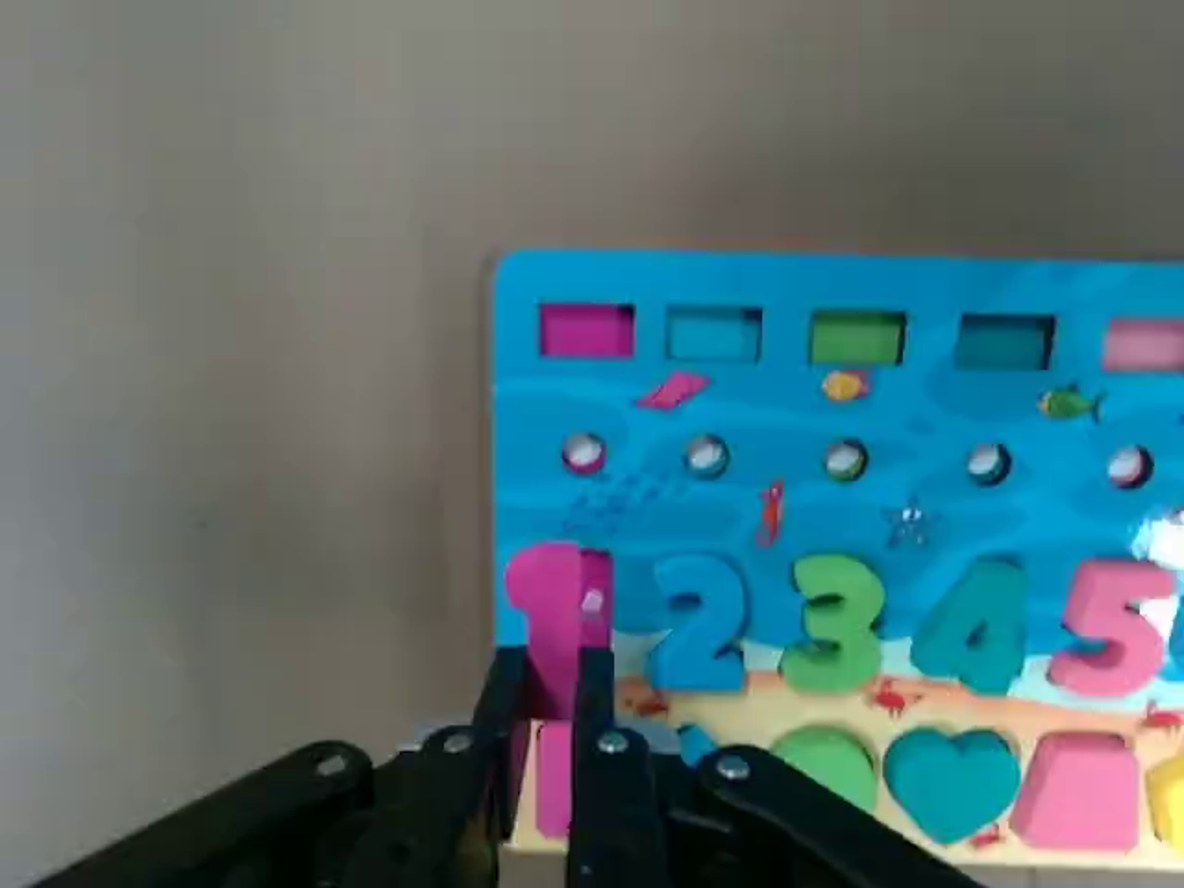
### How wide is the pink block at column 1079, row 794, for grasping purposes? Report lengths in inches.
1.2 inches

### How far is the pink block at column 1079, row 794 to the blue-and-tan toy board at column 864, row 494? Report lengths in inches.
4.1 inches

